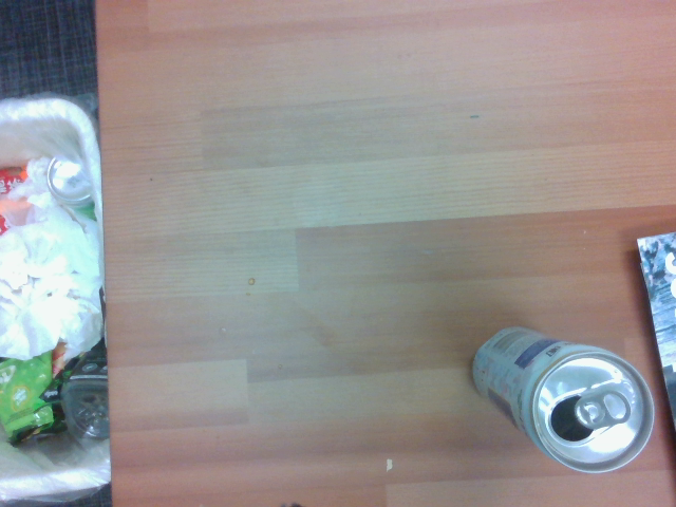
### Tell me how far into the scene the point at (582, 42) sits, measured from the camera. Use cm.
45.1 centimetres

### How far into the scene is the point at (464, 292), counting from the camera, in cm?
43.9 centimetres

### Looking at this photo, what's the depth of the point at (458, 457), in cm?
43.3 centimetres

